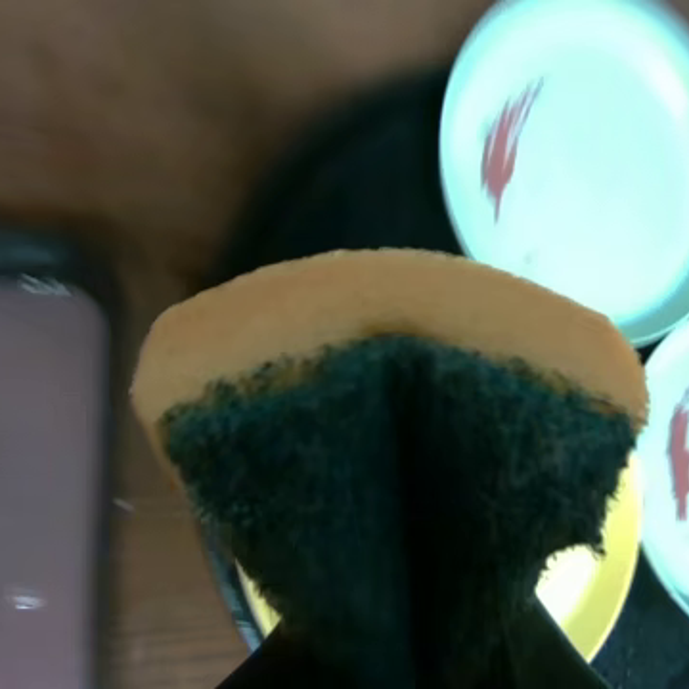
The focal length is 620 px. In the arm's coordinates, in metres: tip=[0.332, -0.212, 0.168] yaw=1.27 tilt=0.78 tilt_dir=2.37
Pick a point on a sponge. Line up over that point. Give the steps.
Sponge: pixel (397, 441)
Spot straight below the gripper: (240, 516)
Error right in the image ≈ -0.015 m (measured parallel to the ground, though from here the point appears right of the landing spot)
Error up in the image ≈ 0.016 m
Image right, in the arm's axes = (cos(yaw), sin(yaw)) = (cos(1.27), sin(1.27)) = (0.296, 0.955)
Image up, in the arm's axes = (-sin(yaw), cos(yaw)) = (-0.955, 0.296)
Move = error right × image right + error up × image up = -0.015 × (0.296, 0.955) + 0.016 × (-0.955, 0.296) = (-0.020, -0.010) m
Target = tip + move = (0.332, -0.212) + (-0.020, -0.010) = (0.312, -0.222) m
Distance to move = √((-0.020)² + (-0.010)²) = 0.022 m
Lined up already (within 0.02 m)? 0.022 ≥ 0.02, so no
